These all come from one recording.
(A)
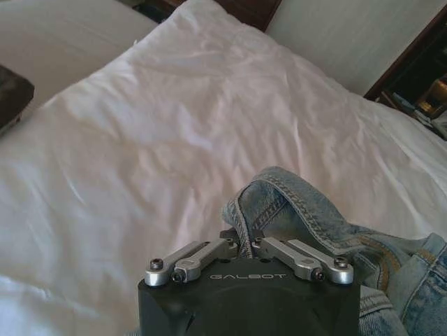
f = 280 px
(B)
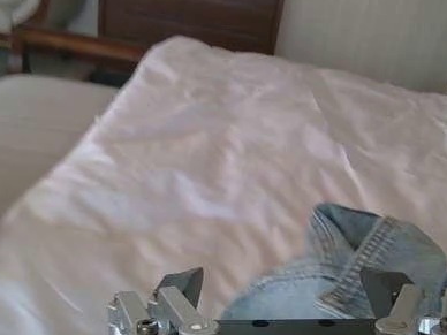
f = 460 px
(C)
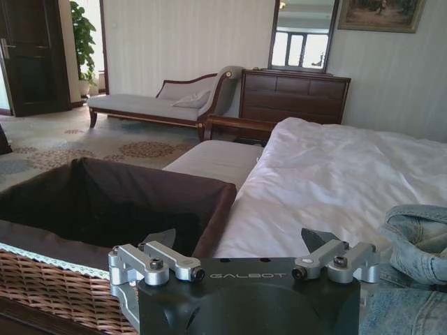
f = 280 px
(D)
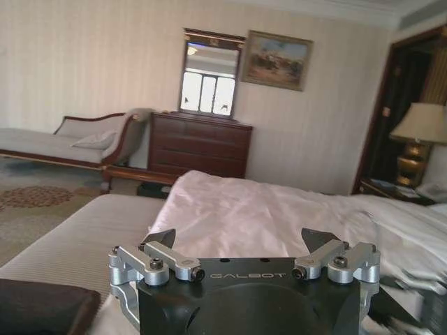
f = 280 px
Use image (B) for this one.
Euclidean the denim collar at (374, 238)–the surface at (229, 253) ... 23.0 cm
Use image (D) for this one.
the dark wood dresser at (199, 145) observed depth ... 314.2 cm
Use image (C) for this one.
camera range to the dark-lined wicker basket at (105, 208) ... 70.5 cm
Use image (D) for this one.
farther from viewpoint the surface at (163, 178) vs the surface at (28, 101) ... the surface at (28, 101)
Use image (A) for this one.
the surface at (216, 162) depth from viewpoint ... 48.6 cm
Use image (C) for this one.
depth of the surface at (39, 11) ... 376.2 cm
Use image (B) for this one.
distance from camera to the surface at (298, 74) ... 138.7 cm
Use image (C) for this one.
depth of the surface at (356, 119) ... 340.0 cm
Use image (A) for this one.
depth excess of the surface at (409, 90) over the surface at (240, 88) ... 241.9 cm
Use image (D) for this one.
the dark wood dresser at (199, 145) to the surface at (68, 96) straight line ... 182.4 cm
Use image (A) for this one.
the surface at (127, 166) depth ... 36.5 cm
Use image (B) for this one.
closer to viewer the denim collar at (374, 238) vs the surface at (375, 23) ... the denim collar at (374, 238)
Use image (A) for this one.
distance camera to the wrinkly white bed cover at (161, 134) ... 45.8 cm
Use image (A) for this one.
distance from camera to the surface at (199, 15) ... 101.5 cm
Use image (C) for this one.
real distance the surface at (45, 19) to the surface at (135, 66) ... 142.6 cm
